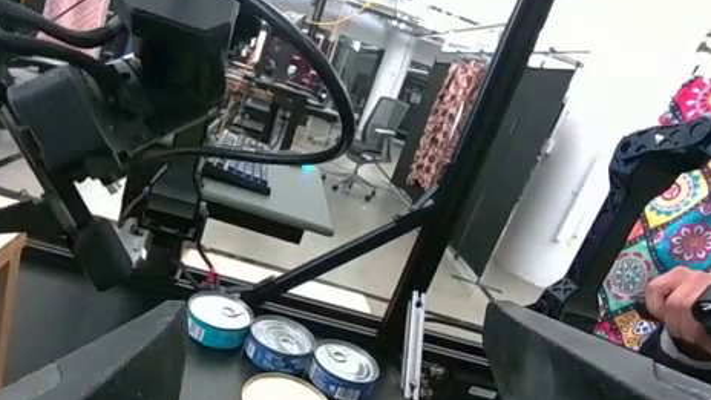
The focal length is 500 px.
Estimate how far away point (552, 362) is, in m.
0.083
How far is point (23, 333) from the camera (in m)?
0.531
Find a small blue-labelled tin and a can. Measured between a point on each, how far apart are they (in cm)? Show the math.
Small blue-labelled tin: at (219, 314), depth ~ 63.1 cm
Can: at (281, 342), depth ~ 61.8 cm
Difference across the image ~ 8.5 cm
Depth difference = 63.1 - 61.8 = 1.3 cm
Distance = sqrt(difference across the image**2 + depth difference**2) = sqrt(8.5**2 + 1.3**2) = 8.6 cm
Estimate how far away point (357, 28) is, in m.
5.130
